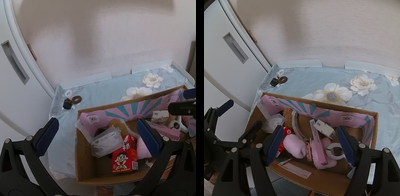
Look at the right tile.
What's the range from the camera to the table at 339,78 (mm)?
334 millimetres
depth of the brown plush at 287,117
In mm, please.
257 millimetres
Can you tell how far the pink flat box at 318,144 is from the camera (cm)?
19.4 centimetres
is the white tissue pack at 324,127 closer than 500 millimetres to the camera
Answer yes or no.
yes
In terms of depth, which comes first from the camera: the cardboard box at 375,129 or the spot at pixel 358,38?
the cardboard box at 375,129
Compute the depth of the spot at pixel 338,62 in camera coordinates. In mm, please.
326 millimetres
